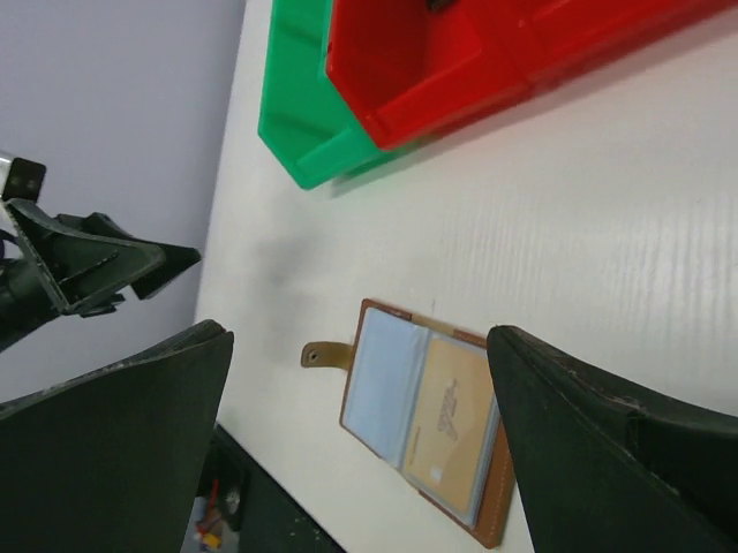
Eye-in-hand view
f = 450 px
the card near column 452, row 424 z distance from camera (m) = 0.259
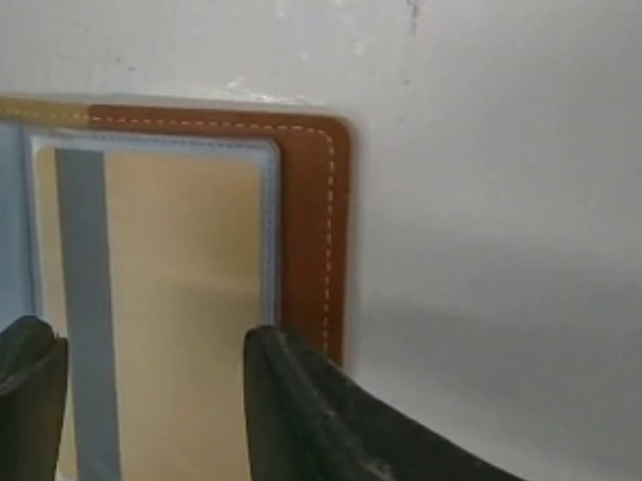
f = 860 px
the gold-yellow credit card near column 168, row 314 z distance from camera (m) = 0.187
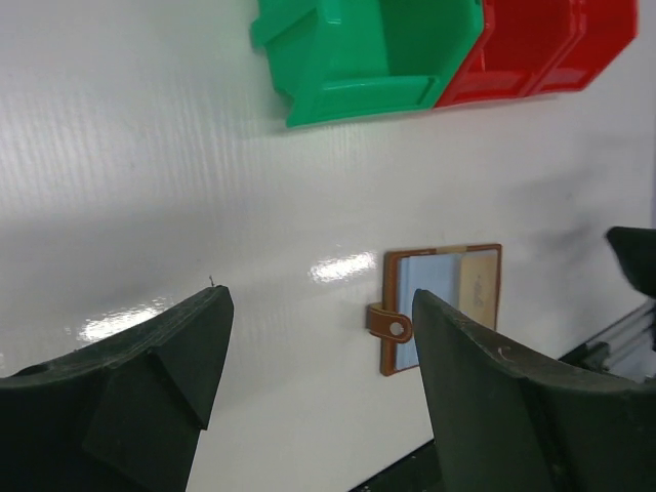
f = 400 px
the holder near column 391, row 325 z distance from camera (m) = 0.296
